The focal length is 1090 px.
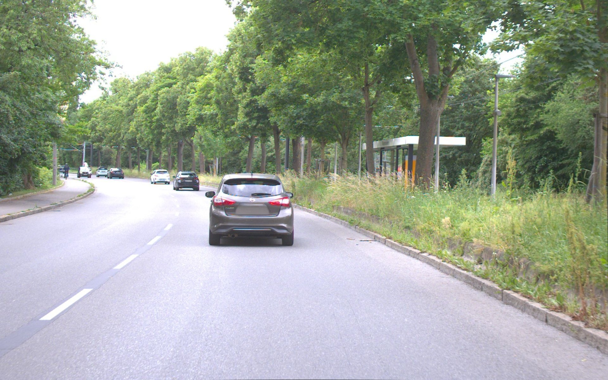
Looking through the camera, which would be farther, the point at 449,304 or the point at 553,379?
the point at 449,304

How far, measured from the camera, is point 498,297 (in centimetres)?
1354

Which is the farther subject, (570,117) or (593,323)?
(570,117)

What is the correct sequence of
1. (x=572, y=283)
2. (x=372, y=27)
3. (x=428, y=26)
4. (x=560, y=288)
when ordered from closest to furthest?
1. (x=572, y=283)
2. (x=560, y=288)
3. (x=428, y=26)
4. (x=372, y=27)

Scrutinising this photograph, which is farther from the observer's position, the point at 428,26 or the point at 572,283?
the point at 428,26

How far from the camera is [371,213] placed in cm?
3152

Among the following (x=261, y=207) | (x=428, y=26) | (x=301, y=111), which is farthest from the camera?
(x=301, y=111)

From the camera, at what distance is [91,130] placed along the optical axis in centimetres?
6765

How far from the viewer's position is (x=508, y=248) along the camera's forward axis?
15693 millimetres

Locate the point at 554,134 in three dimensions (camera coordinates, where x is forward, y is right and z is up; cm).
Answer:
(6392, 1490, 301)

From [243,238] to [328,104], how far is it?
78.8ft

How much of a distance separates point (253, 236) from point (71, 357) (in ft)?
43.9

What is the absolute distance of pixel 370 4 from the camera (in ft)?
86.4

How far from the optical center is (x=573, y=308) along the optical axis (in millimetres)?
10888

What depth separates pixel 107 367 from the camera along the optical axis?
338 inches

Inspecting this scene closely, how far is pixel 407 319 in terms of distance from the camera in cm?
1150

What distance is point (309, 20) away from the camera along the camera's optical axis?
26889 mm

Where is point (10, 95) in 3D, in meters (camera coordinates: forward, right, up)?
(40.66, -10.93, 3.38)

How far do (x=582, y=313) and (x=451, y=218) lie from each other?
29.2 feet

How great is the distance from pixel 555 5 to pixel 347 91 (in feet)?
93.6

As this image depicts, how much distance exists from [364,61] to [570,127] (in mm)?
29874

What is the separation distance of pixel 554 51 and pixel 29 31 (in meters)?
32.7

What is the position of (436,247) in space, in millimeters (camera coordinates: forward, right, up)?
(19091, 2361, -1069)
